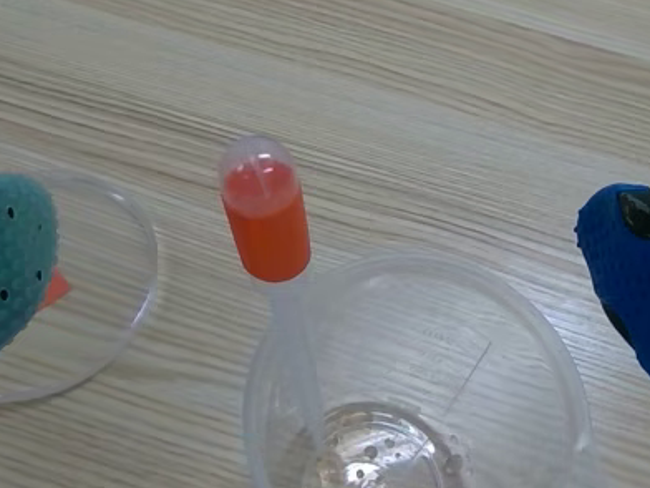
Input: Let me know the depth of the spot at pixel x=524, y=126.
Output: 31.0 cm
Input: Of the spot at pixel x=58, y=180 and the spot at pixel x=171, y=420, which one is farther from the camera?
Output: the spot at pixel x=58, y=180
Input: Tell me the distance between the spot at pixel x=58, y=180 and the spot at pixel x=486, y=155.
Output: 18.9 cm
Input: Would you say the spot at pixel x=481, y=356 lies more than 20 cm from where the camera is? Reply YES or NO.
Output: YES
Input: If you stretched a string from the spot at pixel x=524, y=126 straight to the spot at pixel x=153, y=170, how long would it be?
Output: 17.5 cm
